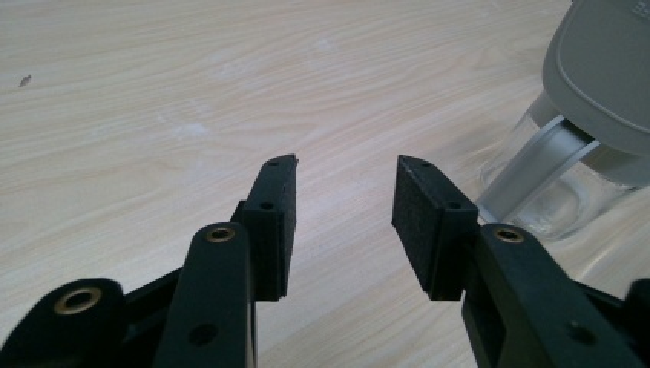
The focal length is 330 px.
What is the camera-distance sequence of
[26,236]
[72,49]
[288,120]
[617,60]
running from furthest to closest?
[72,49] → [288,120] → [26,236] → [617,60]

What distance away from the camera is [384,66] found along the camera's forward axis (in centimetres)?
33.7

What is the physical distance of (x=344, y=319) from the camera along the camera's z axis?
184 mm

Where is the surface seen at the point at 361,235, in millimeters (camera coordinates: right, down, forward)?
(23, 33, 217)

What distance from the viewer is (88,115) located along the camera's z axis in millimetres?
252

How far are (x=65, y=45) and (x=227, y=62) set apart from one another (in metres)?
0.145

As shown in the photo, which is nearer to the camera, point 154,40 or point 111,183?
point 111,183

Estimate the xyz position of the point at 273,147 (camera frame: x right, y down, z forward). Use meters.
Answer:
(-0.039, -0.028, 0.254)

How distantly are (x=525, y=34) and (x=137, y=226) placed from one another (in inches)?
18.77

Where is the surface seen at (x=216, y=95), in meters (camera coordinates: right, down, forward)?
(-0.092, -0.075, 0.282)

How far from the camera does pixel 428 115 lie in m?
0.298

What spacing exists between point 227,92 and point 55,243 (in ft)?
0.537

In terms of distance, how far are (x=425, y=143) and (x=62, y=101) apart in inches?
11.45

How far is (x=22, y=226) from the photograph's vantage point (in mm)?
194

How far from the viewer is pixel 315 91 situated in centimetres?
30.0

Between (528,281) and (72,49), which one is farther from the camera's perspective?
(72,49)

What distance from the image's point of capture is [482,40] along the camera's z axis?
395 millimetres

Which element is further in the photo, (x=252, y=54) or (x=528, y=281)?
(x=252, y=54)

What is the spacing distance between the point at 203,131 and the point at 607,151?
0.251 metres

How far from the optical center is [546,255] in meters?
0.067

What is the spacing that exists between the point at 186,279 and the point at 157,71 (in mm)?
288

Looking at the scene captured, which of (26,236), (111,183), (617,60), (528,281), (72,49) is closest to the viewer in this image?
(528,281)

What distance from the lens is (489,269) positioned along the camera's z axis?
6.8cm
